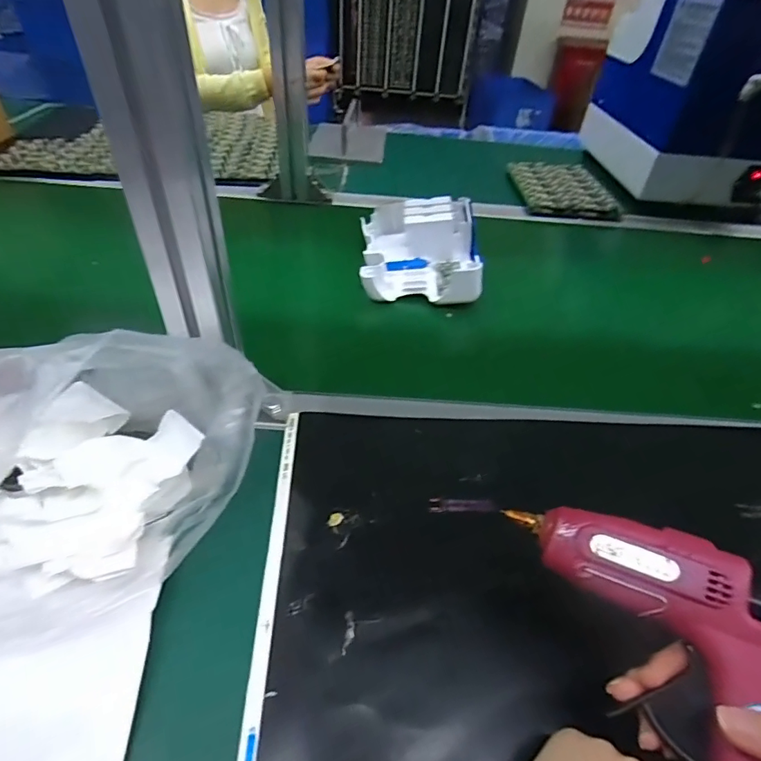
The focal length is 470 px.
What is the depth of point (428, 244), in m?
0.55
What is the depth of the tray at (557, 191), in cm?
79.1
